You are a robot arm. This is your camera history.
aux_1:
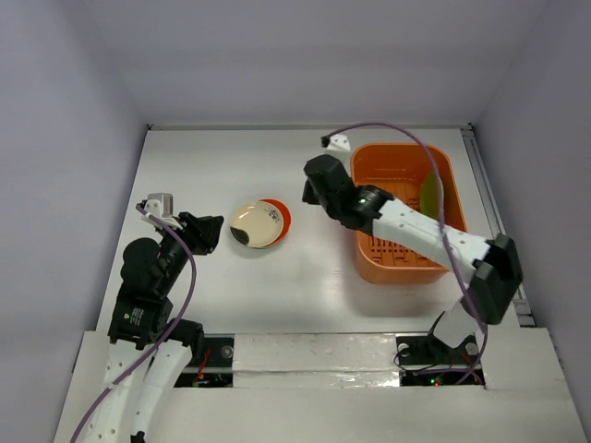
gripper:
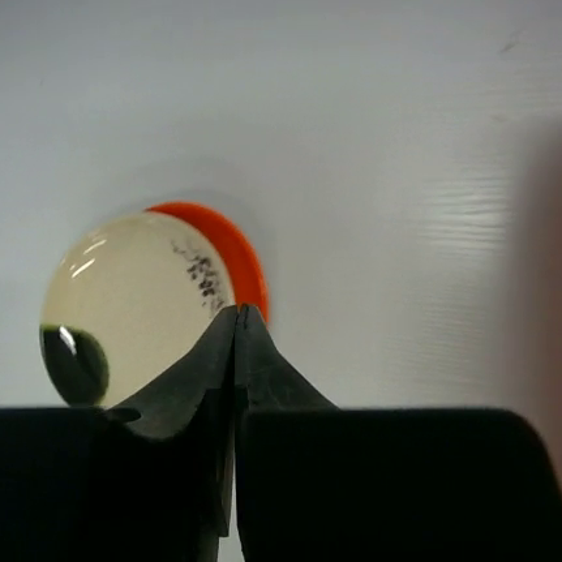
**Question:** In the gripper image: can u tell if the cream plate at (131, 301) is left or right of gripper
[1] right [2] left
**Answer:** 2

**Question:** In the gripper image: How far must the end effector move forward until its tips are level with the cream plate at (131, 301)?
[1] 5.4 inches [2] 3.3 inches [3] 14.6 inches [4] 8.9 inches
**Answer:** 1

